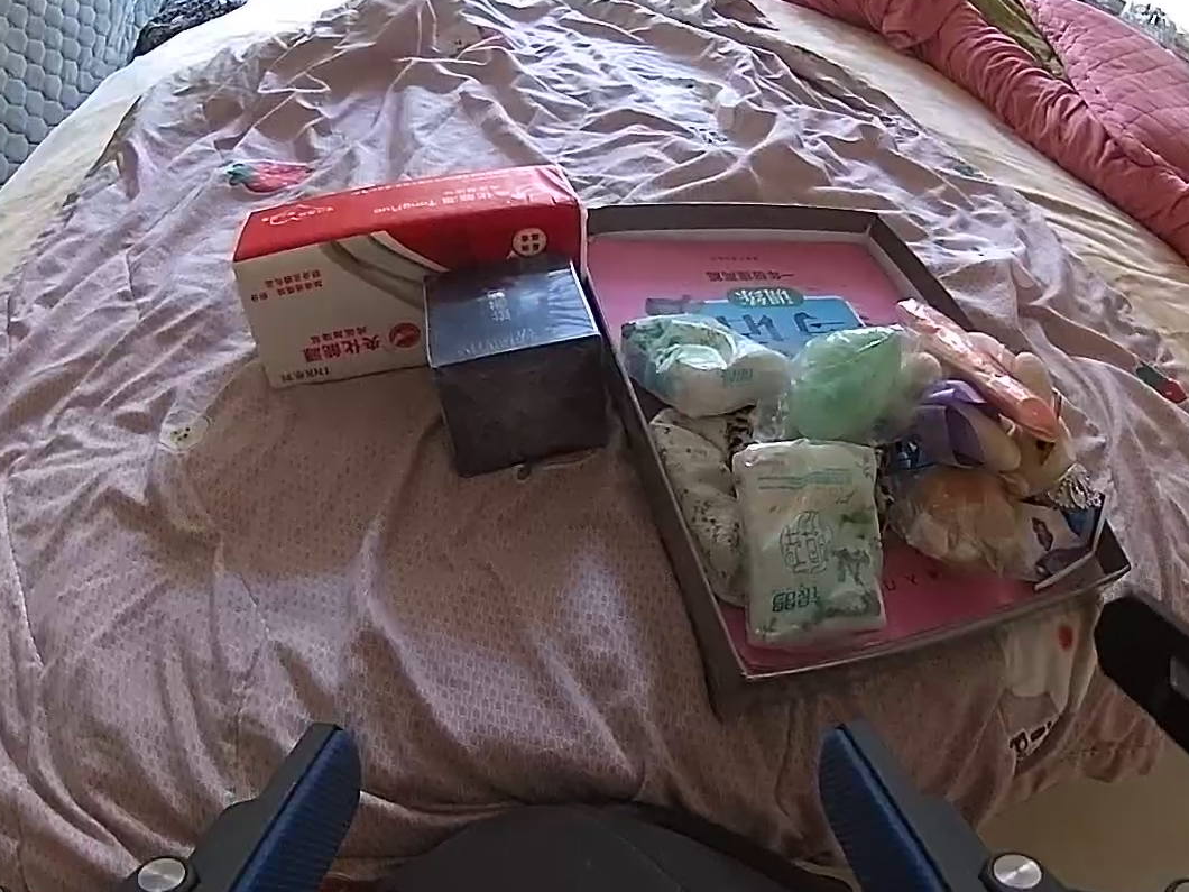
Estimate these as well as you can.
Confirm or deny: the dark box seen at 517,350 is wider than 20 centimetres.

No.

